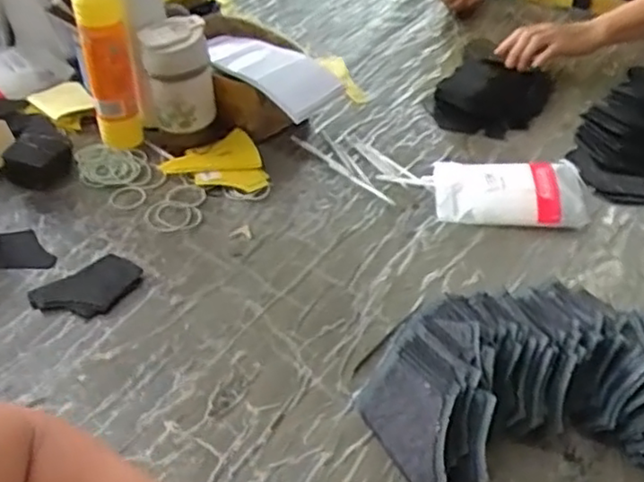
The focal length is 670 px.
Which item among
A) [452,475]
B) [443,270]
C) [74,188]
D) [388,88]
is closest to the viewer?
[452,475]

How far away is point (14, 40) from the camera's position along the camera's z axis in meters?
0.98

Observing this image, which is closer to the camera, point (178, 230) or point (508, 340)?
point (508, 340)

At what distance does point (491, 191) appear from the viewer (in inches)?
31.28

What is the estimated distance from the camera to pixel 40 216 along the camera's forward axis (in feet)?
2.51

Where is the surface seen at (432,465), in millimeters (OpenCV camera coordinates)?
(87, 177, 530)

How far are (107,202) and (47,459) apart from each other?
483mm

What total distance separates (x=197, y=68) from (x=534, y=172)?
421mm

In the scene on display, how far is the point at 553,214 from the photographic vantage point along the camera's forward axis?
2.545 feet

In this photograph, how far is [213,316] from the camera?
67.2 cm

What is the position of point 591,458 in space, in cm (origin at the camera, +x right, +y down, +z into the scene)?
(22.5, 18.1, 56.3)

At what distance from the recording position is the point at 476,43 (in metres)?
1.08

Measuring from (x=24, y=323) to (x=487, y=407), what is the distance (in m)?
0.44

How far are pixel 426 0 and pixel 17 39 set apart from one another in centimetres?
68.7

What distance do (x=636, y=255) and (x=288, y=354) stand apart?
402mm

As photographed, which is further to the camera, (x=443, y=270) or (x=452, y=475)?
(x=443, y=270)

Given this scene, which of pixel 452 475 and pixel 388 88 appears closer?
pixel 452 475

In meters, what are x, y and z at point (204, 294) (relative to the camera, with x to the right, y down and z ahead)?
(-0.122, 0.056, 0.695)

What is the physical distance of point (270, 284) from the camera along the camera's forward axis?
71.2 centimetres

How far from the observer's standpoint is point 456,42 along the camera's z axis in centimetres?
109.8

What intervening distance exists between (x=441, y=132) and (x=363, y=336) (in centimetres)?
37.8

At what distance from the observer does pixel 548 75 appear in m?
1.01

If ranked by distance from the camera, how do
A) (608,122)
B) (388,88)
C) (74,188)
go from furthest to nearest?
1. (388,88)
2. (608,122)
3. (74,188)
